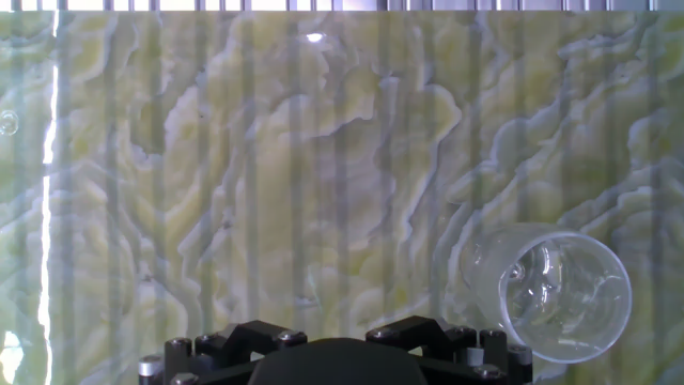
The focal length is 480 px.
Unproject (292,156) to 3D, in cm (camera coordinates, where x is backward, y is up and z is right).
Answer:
(-42.3, 2.8, -4.6)

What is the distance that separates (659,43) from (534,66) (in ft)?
0.378

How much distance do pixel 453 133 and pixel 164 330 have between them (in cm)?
30.6

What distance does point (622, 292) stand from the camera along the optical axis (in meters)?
0.292

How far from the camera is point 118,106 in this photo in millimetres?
420

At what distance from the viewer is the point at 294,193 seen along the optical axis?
42.3 cm

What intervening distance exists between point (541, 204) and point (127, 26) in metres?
0.393

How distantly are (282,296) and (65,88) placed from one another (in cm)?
26.0

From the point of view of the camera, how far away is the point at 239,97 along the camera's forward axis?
16.61 inches

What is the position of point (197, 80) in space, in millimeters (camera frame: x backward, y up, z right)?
(-421, 93, -129)

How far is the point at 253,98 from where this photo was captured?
42.2cm

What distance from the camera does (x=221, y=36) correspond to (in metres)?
0.422

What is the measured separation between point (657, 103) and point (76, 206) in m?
0.518

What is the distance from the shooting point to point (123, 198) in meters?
0.421

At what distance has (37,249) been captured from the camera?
16.47 inches

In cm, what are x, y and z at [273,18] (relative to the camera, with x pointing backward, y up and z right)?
(-42.3, 14.8, -6.3)

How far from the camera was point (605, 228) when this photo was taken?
42.8 cm

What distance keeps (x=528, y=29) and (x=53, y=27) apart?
413mm
